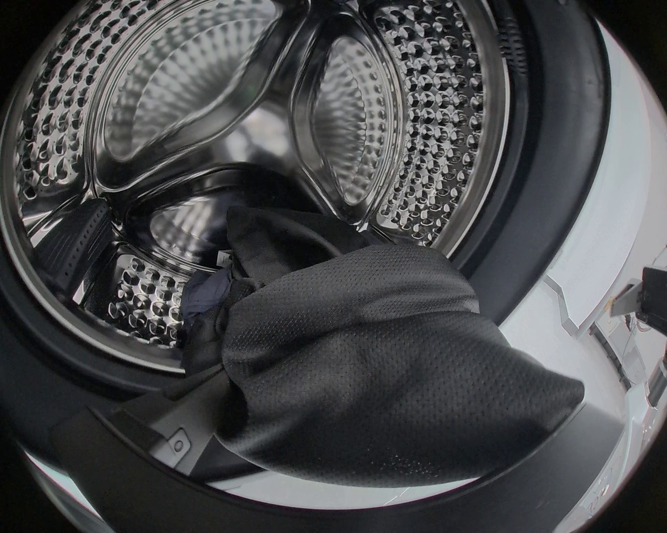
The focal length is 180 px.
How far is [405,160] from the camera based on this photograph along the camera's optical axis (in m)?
0.294

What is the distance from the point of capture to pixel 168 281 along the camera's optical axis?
0.214 m

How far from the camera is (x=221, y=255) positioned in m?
0.276

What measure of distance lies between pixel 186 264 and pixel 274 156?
0.732 feet

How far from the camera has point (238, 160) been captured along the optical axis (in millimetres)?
189

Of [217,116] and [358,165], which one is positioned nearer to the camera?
[217,116]

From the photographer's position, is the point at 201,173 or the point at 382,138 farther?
the point at 382,138

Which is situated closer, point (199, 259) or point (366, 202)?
point (199, 259)

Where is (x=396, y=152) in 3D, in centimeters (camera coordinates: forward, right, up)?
(30.0, 12.1, 21.8)

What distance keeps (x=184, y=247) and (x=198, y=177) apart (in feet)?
0.404

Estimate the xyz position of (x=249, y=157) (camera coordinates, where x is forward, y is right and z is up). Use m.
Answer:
(0.192, -0.103, 0.137)

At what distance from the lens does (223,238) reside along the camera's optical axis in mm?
261

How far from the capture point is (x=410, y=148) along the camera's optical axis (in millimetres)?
275

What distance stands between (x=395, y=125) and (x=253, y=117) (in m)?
0.252

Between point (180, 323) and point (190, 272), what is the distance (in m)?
0.096

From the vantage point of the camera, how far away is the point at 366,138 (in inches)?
11.60

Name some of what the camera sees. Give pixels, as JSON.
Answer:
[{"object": "perforated steel drum", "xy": [209, 104]}]

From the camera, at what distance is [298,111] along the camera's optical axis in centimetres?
17.5
